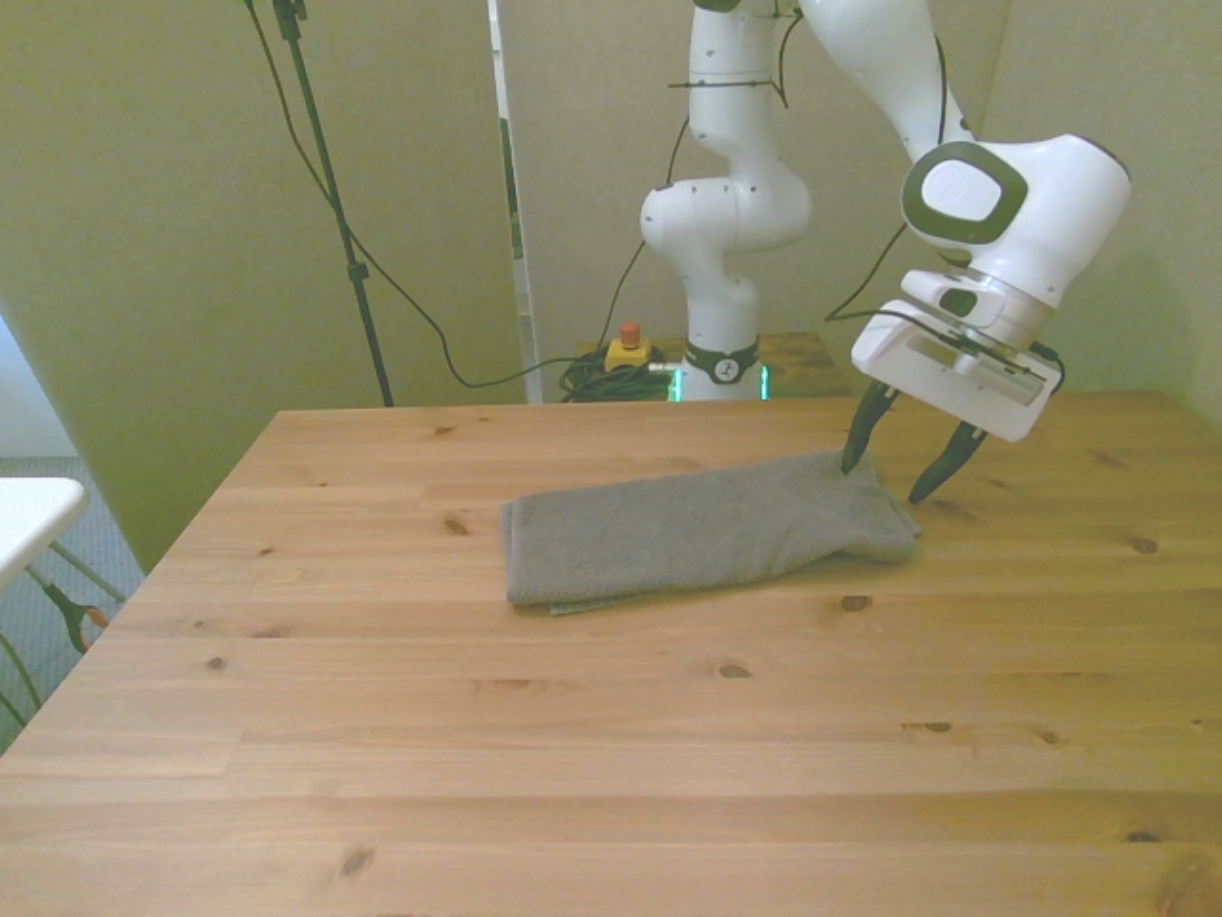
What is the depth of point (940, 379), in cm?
70.8
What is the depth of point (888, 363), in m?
0.698
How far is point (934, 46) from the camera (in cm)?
75.8
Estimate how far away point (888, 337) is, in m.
0.683
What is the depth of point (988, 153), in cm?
65.9
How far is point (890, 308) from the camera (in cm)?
69.4
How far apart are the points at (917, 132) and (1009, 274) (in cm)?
23.3
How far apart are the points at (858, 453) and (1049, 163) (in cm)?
29.7
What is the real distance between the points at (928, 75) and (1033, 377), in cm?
33.0
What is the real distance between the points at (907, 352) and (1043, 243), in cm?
13.8
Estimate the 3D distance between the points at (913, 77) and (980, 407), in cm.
35.0
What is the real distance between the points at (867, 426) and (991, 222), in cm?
20.8
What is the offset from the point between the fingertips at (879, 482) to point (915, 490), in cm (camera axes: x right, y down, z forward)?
4.0, 0.8, 0.7
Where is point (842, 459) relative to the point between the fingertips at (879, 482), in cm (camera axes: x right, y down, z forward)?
-4.0, -2.4, -1.0
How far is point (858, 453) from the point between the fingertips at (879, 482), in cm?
5.1
